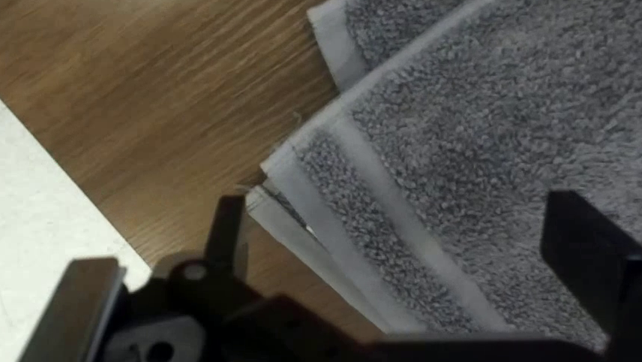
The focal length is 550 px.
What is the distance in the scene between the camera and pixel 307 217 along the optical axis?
9.03 inches

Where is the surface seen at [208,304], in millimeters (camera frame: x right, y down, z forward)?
(-21, 23, 104)

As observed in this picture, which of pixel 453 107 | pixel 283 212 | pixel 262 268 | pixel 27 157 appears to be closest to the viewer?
pixel 453 107

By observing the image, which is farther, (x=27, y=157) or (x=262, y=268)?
(x=27, y=157)

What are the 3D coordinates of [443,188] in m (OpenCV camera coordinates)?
(0.047, 0.003, 0.214)

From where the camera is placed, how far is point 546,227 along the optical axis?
0.539 feet

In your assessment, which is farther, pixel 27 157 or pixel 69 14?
pixel 27 157

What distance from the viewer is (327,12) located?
0.207m

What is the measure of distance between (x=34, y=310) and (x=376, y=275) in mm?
1119

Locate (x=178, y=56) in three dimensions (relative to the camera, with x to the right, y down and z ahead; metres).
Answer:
(-0.059, -0.051, 0.222)

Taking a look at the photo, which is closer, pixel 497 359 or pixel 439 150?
pixel 497 359

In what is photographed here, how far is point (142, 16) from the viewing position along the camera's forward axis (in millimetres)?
217

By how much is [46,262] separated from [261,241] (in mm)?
995

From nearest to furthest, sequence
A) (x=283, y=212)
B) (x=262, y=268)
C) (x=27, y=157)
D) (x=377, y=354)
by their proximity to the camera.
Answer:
(x=377, y=354) < (x=283, y=212) < (x=262, y=268) < (x=27, y=157)

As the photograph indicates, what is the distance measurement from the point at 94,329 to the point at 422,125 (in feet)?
0.475

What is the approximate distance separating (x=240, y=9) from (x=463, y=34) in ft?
0.283

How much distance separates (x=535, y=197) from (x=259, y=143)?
11.3 centimetres

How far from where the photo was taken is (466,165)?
0.211 metres

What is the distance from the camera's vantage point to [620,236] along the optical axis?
0.133 metres

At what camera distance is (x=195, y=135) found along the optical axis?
23.5cm

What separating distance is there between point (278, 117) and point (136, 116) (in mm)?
62

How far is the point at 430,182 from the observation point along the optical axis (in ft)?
0.701

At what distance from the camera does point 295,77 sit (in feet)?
0.729
